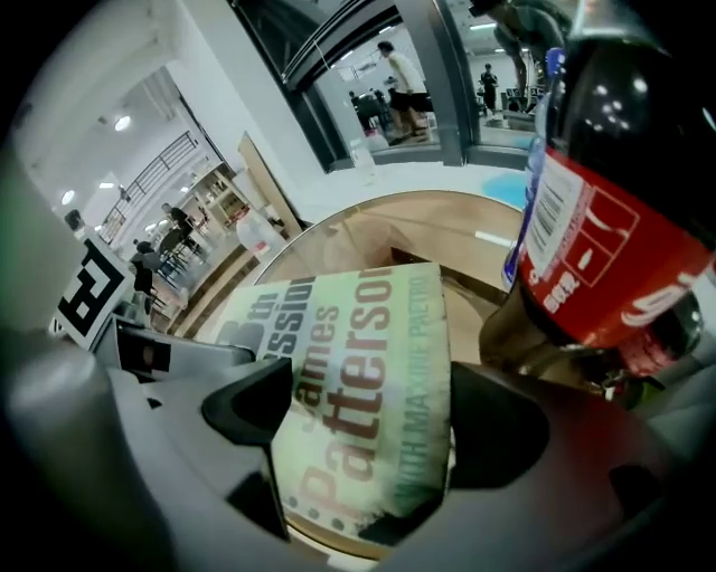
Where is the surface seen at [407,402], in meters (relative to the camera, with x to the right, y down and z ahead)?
(0.020, 0.056, 0.068)

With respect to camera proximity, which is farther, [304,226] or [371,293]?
[304,226]

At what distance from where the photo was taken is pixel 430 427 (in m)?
0.059

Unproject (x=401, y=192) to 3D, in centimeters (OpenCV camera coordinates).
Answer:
(8.4, -21.1, 36.6)

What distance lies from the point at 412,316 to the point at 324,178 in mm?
1245

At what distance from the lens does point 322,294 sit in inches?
4.41

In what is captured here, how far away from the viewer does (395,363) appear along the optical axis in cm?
8.0

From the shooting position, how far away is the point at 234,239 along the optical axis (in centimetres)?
162.9

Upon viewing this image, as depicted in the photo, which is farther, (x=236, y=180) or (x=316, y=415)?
(x=236, y=180)

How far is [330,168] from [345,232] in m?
0.929

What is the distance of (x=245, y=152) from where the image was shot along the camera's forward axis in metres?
1.098

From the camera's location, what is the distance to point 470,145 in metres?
0.457

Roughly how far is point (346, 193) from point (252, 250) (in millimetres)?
939

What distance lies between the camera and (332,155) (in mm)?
1026

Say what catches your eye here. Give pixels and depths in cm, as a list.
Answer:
- book (359, 359): 8.7 cm

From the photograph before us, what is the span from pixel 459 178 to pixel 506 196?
0.185 meters

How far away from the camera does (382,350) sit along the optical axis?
0.086 m

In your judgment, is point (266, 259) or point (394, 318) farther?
point (266, 259)
